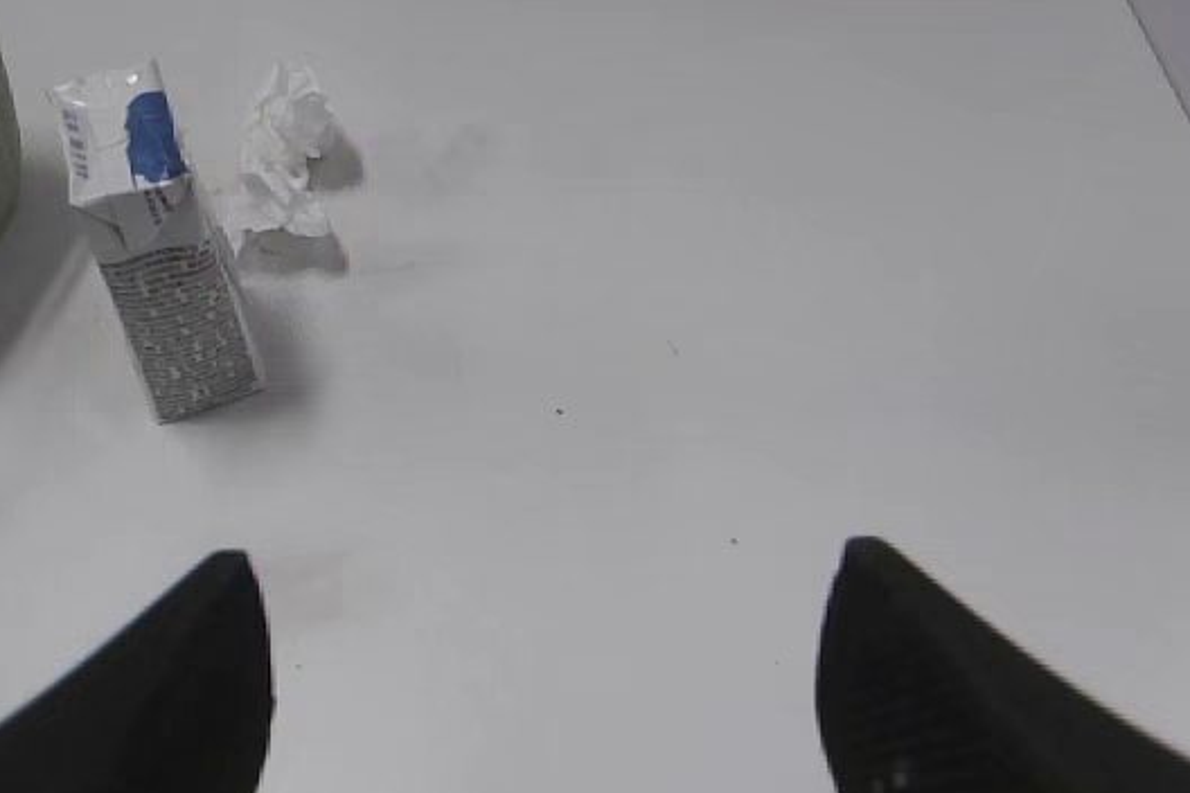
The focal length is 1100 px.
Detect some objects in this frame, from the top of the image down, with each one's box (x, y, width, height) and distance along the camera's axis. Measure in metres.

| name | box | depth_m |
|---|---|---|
| crumpled white tissue | [221, 59, 115, 191] | 0.441 |
| white carton box | [52, 63, 209, 358] | 0.339 |

